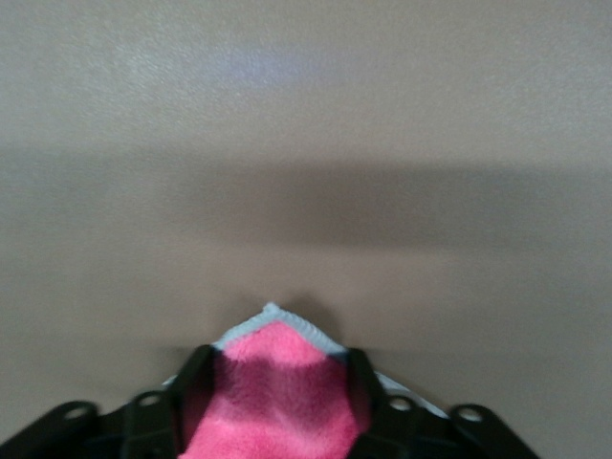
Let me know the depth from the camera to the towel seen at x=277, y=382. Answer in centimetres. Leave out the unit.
13.7
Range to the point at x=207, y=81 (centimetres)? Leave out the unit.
12.5
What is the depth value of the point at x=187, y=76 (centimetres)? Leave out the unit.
12.5
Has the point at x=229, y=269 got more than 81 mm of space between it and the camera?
yes
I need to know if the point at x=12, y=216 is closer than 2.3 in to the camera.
no
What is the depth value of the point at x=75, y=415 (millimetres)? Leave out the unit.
104
